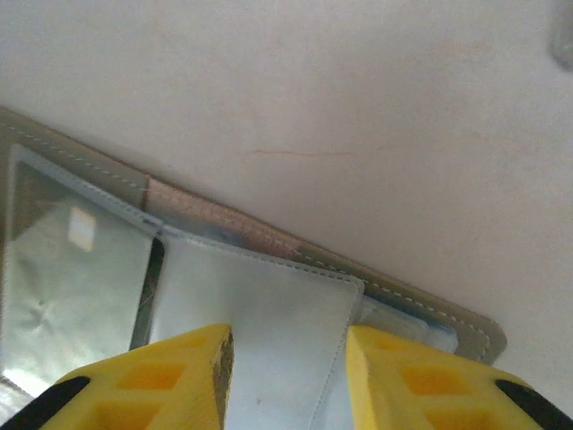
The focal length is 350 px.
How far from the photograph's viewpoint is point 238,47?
0.268 ft

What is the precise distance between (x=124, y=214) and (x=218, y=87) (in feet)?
0.155

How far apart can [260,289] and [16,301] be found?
0.094 metres

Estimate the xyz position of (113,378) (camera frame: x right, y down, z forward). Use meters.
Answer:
(-0.031, 0.030, 0.064)

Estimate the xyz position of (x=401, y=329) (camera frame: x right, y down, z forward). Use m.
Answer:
(0.031, 0.030, 0.093)

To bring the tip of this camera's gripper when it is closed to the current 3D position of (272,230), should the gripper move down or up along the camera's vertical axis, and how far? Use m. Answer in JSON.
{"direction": "up", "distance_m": 0.029}

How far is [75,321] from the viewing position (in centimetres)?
12.1

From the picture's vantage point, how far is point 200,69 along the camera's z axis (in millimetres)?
86

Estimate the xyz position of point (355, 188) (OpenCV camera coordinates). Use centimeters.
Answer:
(1.7, -0.7, 8.7)

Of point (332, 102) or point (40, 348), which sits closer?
point (332, 102)

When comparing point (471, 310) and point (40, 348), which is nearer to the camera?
point (471, 310)

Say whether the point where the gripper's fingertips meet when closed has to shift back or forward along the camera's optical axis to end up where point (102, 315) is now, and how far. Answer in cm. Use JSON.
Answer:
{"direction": "forward", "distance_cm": 2.3}

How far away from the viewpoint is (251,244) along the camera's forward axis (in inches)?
3.84

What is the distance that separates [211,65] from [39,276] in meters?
0.094

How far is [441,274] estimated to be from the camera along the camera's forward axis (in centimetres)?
8.9

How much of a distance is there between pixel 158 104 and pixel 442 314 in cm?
9.2

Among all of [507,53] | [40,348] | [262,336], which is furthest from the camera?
[40,348]

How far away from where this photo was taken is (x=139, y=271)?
4.23 inches

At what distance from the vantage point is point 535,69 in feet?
0.231

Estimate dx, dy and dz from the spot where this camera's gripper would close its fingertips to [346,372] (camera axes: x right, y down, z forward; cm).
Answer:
(1.5, 0.9, 0.1)

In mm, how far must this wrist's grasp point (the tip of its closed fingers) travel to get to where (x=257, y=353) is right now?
17

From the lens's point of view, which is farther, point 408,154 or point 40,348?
point 40,348

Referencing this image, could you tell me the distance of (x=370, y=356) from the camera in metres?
0.073

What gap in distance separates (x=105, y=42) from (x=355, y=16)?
0.062 metres

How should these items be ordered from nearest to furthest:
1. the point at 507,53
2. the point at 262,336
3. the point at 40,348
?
the point at 507,53 → the point at 262,336 → the point at 40,348

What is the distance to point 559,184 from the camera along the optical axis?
3.00 inches

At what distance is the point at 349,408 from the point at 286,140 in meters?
0.079
